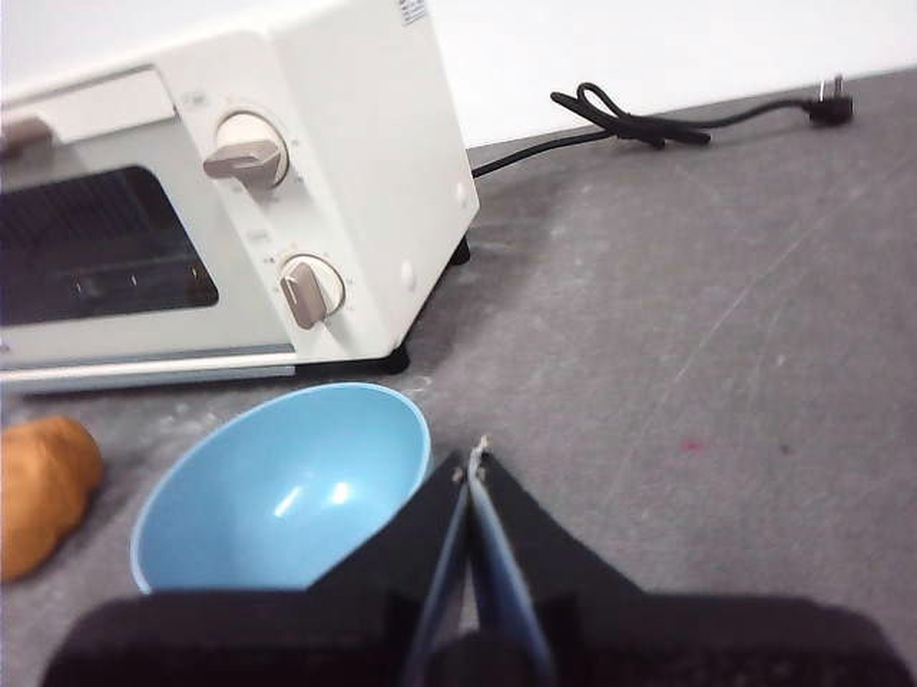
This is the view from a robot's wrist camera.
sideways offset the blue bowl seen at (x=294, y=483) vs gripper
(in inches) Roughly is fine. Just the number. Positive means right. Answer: -3
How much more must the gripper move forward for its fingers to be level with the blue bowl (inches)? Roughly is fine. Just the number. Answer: 6
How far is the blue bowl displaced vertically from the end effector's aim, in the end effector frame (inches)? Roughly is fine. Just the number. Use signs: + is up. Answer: -4
